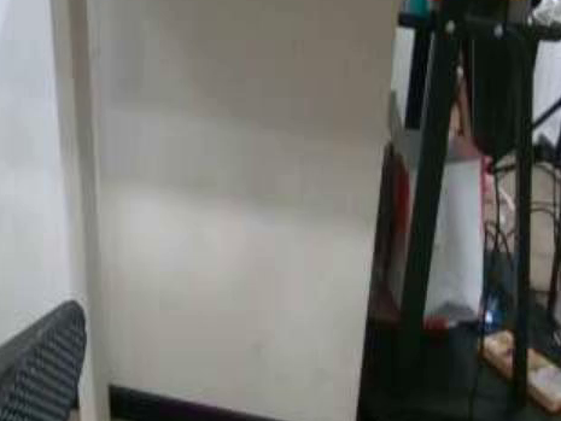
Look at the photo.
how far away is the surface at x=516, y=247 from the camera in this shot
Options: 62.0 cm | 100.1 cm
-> 100.1 cm
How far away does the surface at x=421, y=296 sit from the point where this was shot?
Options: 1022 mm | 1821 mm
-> 1022 mm
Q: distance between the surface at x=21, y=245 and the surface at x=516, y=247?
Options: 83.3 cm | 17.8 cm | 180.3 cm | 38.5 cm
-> 83.3 cm
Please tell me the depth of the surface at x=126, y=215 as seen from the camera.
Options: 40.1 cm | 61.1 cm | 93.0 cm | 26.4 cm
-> 93.0 cm
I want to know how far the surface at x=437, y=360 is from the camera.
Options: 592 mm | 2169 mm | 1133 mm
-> 1133 mm
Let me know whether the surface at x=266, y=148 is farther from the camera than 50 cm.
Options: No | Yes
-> Yes
